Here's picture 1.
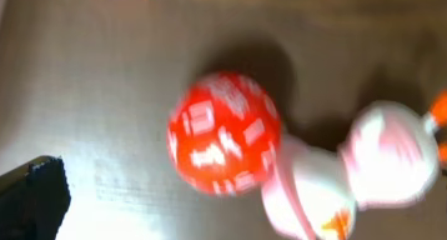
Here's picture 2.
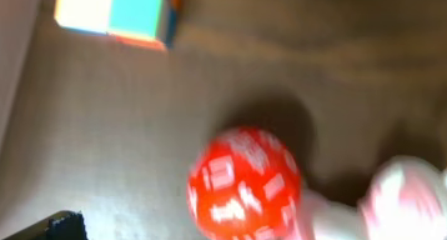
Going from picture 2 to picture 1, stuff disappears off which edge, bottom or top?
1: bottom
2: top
2: top
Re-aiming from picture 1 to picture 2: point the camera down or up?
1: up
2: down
1: up
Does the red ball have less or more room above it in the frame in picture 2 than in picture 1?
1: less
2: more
2: more
